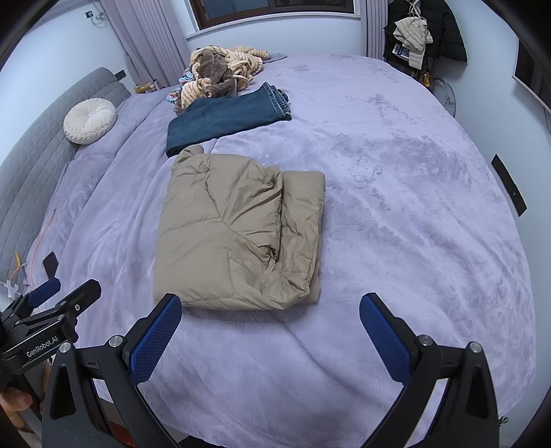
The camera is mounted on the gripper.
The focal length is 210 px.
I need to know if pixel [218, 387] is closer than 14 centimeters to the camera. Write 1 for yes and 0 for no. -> 0
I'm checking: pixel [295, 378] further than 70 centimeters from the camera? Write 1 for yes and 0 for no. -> 0
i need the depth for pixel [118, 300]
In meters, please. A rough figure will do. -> 0.38 meters
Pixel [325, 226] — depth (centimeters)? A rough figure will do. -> 39 centimeters
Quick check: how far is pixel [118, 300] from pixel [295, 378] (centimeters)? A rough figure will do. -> 41 centimeters
